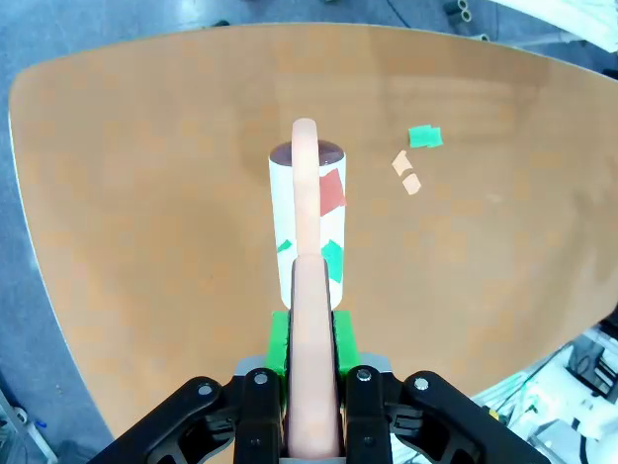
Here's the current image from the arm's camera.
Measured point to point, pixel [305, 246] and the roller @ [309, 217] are 0.013 m apart.
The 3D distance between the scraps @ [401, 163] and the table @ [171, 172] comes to 0.253 m.
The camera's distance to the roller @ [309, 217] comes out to 0.147 m.
